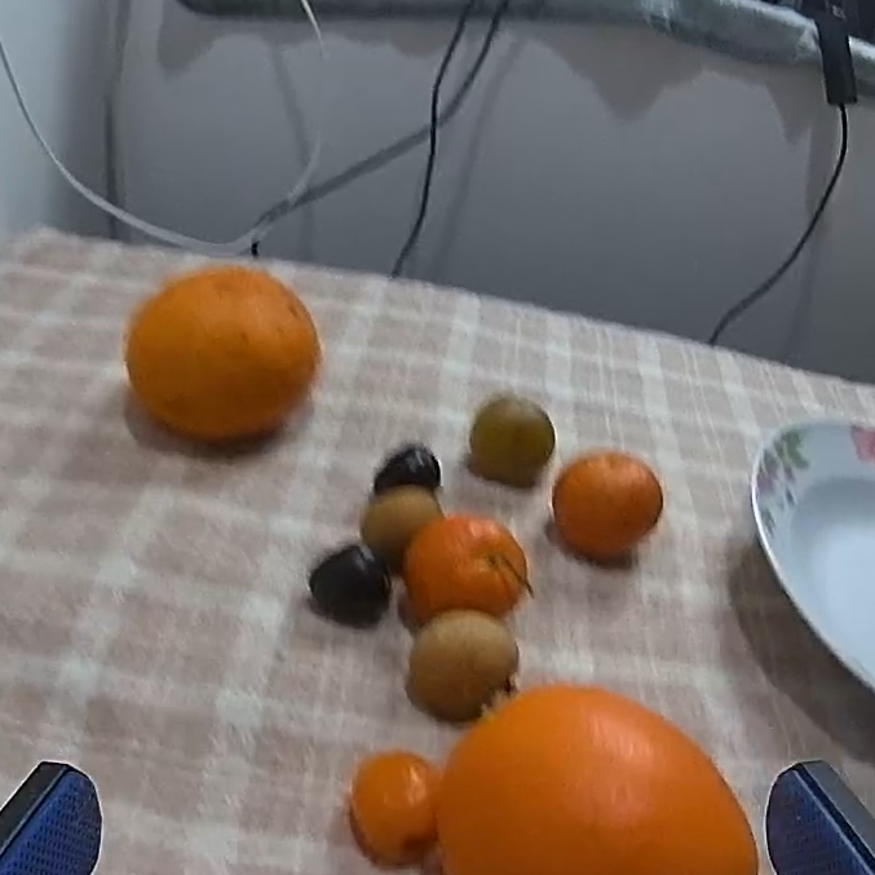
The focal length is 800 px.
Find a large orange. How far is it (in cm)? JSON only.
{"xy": [597, 849], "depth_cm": 14.0}
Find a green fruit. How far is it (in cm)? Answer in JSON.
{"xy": [512, 441], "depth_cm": 29.2}
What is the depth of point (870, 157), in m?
0.469
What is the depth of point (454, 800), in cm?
16.4
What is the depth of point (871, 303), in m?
0.551
